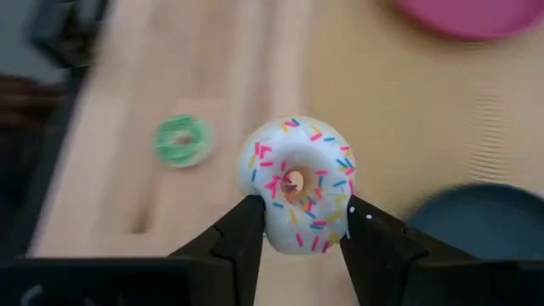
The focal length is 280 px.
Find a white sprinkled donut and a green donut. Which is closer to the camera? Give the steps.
White sprinkled donut: pixel (295, 145), depth ~ 9.9 cm
Green donut: pixel (184, 135), depth ~ 25.1 cm
Comparison: 9.9 < 25.1
Closer to the camera: white sprinkled donut
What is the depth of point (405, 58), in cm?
28.5
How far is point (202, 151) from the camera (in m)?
0.25
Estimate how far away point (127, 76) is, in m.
0.27
